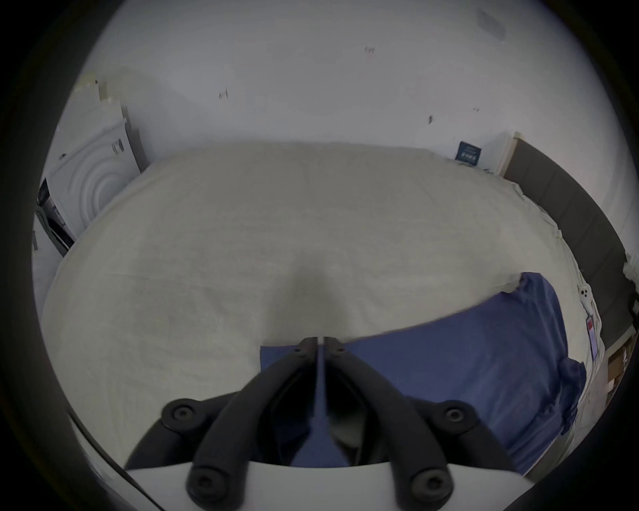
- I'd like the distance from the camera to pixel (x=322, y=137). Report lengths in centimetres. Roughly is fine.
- It's 78 cm away.
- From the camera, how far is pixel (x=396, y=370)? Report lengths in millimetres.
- Its depth is about 174 mm.
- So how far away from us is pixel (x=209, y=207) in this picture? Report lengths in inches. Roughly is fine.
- 14 in from the camera.
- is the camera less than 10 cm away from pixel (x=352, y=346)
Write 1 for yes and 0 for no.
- 0
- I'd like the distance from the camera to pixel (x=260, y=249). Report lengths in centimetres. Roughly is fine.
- Its depth is about 29 cm.
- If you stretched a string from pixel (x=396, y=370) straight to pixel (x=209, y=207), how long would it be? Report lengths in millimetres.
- About 447 mm, straight-line.
